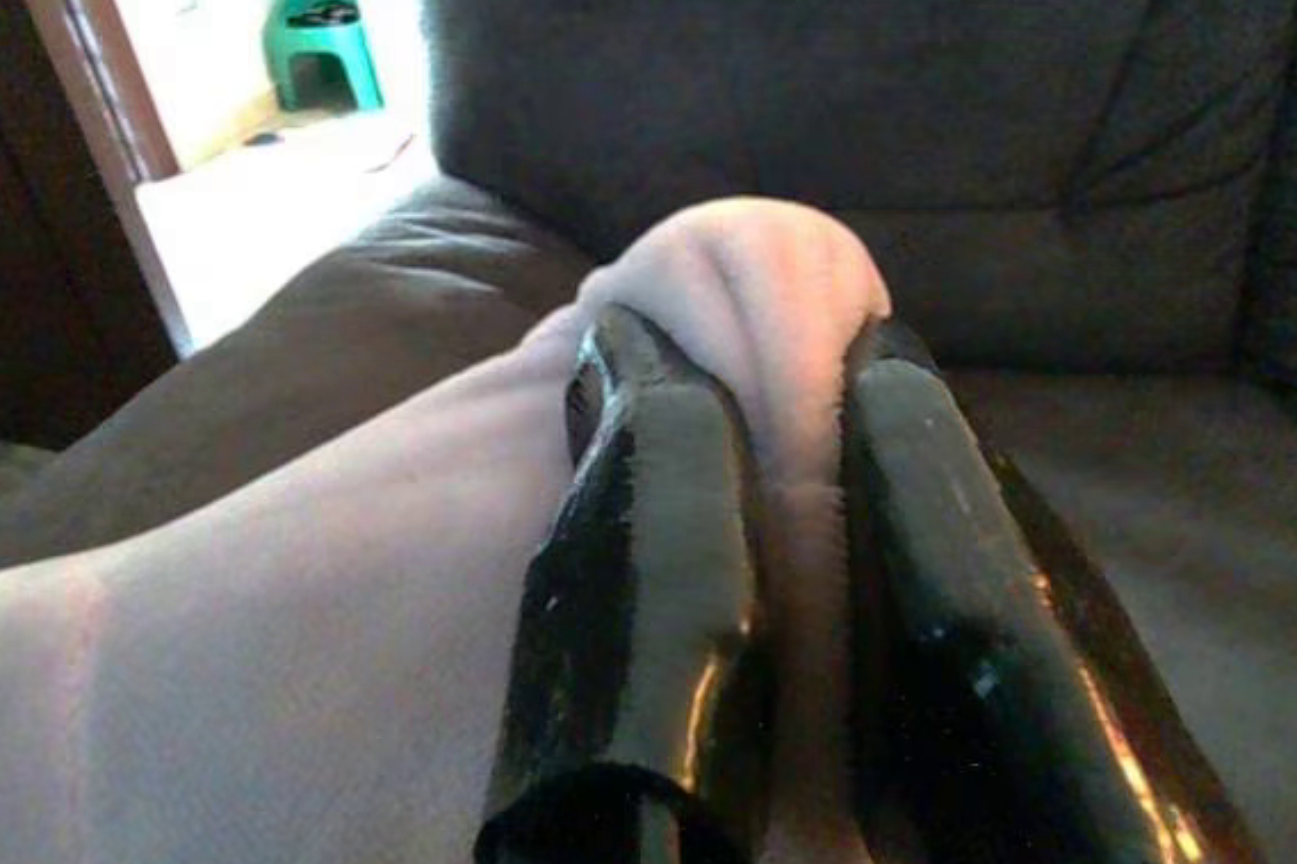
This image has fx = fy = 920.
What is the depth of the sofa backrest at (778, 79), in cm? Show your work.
Physical size ≈ 63.5 cm
Edge pixels: (434, 79), (1286, 79)
Apparent size = 1286 − 434 = 852 px
Distance from the camera = focal length × physical size / apparent size = 920 × 63.5 / 852 = 68.6 cm
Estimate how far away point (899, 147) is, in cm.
66.5
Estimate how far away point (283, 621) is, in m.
0.094
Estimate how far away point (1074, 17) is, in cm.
63.6
